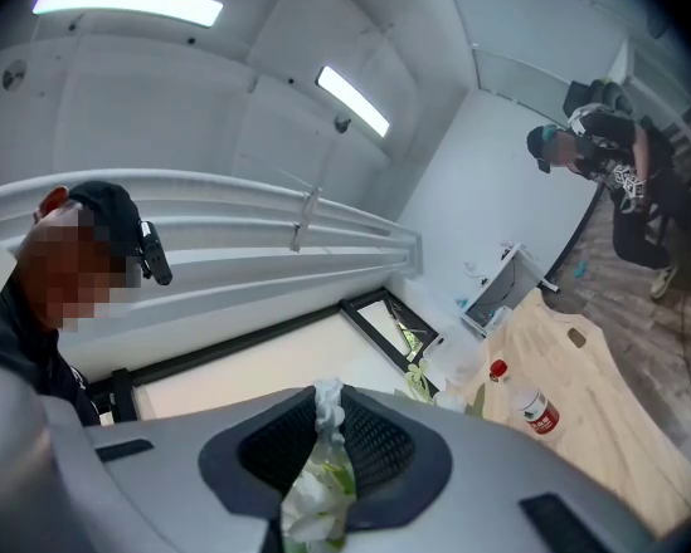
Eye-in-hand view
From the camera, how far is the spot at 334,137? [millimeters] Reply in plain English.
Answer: Relative to the camera, the spot at 334,137 sits at a depth of 2086 millimeters.
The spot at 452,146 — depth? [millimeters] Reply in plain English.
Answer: The estimated depth of the spot at 452,146 from the camera is 2413 millimeters.
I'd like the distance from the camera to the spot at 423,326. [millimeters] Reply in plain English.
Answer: Measured from the camera, the spot at 423,326 is 2156 millimeters away.
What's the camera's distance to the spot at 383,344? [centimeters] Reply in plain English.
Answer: Measured from the camera, the spot at 383,344 is 154.0 centimeters away.
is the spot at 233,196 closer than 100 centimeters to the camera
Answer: Yes
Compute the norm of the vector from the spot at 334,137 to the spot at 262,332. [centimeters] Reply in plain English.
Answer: The vector from the spot at 334,137 to the spot at 262,332 has a length of 232.7 centimeters.
